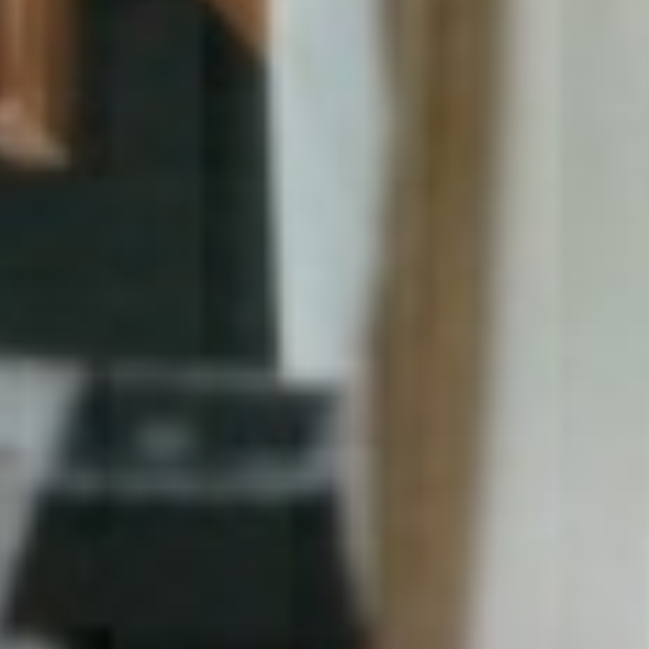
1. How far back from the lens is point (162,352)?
69.3 cm
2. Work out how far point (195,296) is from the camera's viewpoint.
68.4 cm
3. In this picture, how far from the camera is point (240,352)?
69.0 cm
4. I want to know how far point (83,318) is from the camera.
69.4 cm
